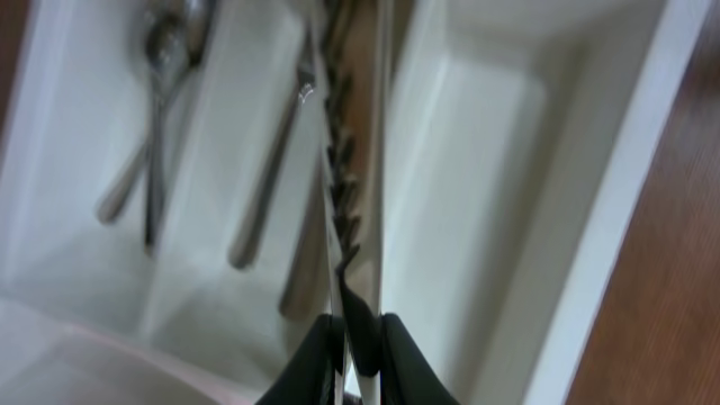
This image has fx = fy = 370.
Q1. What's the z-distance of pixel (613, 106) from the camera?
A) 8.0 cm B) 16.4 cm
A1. B)

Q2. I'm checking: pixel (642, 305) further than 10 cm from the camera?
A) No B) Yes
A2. B)

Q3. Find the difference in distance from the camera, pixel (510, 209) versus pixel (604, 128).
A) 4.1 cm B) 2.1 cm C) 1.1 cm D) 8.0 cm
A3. A)

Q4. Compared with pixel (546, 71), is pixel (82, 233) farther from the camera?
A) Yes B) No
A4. A)

